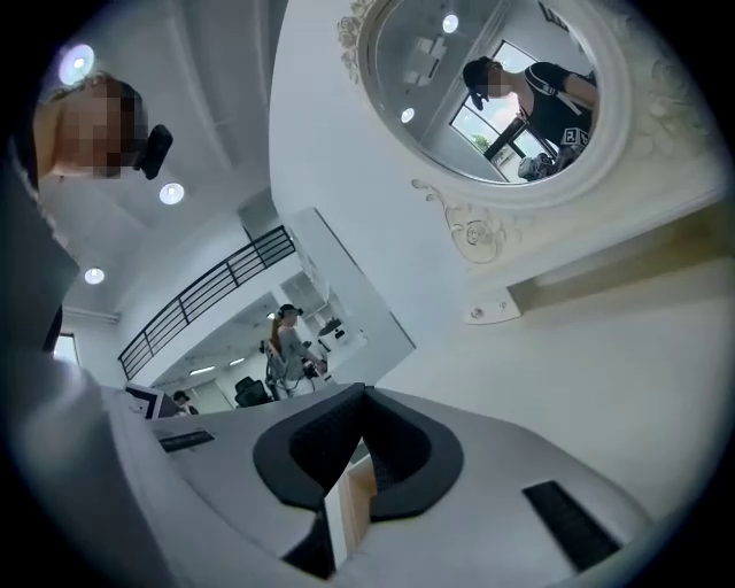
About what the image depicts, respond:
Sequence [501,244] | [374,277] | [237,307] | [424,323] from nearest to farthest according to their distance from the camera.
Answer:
[501,244], [424,323], [374,277], [237,307]

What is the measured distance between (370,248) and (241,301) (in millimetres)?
3465

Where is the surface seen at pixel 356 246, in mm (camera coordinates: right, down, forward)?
(-65, -302, 1090)

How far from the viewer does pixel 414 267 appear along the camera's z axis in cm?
70.2

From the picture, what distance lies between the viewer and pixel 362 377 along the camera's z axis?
113.6cm

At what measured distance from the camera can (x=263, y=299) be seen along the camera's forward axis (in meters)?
3.396

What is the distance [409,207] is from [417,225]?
0.214ft

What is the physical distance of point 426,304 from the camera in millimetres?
788

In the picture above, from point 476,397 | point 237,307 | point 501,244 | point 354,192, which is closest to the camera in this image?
point 476,397

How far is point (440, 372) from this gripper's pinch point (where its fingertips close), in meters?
0.300

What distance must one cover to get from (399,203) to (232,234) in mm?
4736

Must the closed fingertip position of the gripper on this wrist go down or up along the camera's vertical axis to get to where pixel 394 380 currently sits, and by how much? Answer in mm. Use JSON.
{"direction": "down", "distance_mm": 184}

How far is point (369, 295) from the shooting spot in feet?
4.135

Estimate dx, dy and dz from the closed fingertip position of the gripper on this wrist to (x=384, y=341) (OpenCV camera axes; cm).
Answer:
(13.2, 29.5, 110.8)

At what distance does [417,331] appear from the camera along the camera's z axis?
106.4 cm

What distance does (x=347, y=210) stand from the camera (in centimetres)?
88.8

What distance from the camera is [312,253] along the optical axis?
49.22 inches

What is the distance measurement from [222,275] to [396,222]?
430.4 cm

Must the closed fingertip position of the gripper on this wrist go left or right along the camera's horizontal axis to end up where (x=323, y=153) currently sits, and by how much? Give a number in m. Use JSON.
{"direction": "left", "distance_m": 0.208}

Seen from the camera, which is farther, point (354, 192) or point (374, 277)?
point (374, 277)

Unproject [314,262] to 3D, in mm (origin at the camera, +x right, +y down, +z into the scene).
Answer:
(-389, -228, 1238)

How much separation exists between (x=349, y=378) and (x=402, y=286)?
73.2 centimetres

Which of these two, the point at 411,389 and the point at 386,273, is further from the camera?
the point at 386,273

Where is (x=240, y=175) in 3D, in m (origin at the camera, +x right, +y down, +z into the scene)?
(-3.329, -3.125, 3.441)

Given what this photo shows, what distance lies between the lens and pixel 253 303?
3.242 m

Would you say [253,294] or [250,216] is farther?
[250,216]

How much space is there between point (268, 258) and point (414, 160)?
404.1 centimetres
